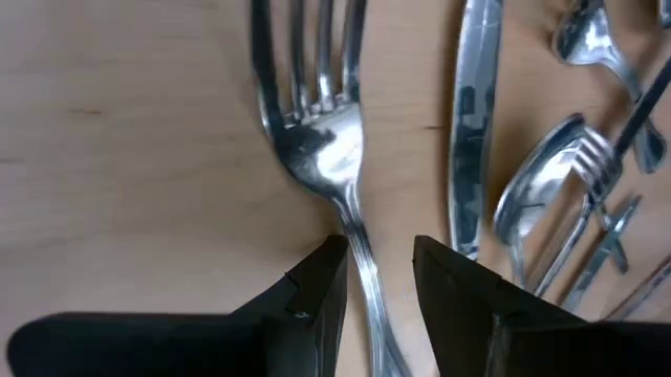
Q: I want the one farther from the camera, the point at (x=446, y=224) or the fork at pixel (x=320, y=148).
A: The point at (x=446, y=224) is further away.
